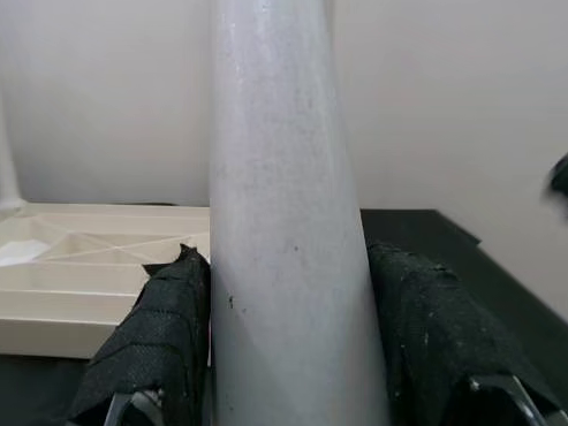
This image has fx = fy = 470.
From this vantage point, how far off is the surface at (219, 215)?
92 mm
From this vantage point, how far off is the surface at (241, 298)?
83 mm
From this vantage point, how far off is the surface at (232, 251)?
87 mm
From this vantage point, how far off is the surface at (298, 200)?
86 mm
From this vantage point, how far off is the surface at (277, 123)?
91 mm
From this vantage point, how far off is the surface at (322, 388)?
76 mm
